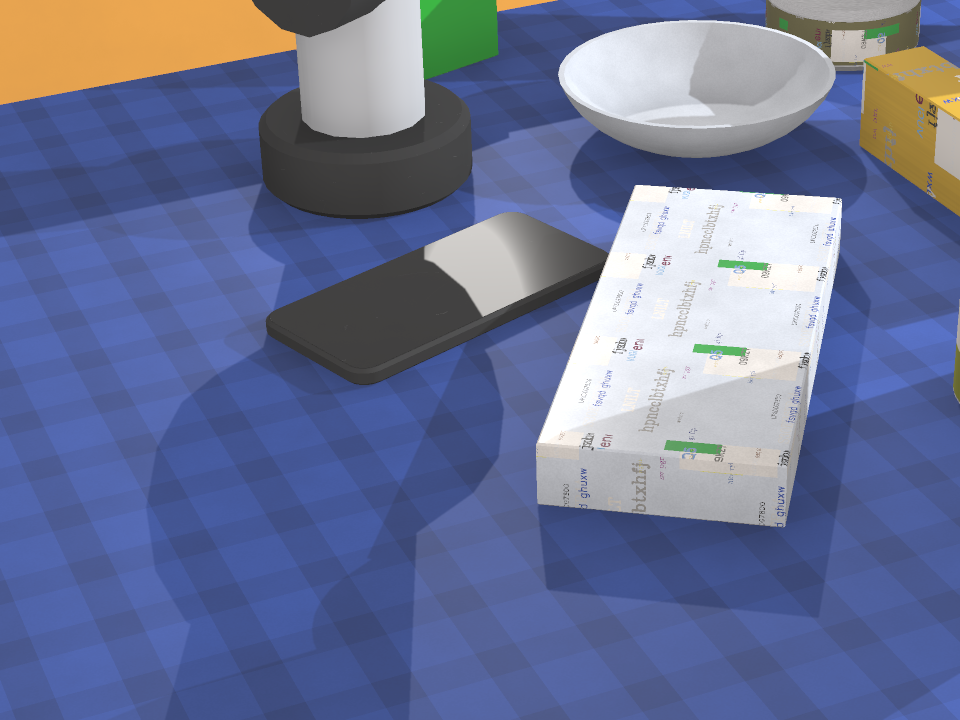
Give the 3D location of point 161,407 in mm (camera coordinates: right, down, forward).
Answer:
(-135, 20, 981)

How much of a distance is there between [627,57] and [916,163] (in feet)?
0.603

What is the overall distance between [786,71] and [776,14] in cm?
6.3

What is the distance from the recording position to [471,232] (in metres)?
1.095

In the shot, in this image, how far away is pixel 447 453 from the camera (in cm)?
94.2

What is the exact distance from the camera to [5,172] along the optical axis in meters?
1.192

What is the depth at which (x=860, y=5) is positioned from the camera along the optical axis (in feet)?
4.120

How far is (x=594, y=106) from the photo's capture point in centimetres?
120.6

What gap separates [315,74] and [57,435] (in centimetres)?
25.0

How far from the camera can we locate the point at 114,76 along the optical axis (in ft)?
5.365

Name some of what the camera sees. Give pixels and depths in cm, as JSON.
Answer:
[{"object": "box", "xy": [695, 359], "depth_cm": 94.4}, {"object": "phone", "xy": [436, 297], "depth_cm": 104.0}]

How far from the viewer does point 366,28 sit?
1102 millimetres

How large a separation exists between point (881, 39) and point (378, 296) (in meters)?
0.369

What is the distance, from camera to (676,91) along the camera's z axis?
1238 mm

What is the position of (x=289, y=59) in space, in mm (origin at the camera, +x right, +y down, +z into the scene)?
(-107, -170, 1310)

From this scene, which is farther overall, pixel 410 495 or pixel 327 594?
pixel 410 495

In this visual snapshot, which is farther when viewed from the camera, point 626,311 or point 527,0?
point 527,0

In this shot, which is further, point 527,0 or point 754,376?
point 527,0
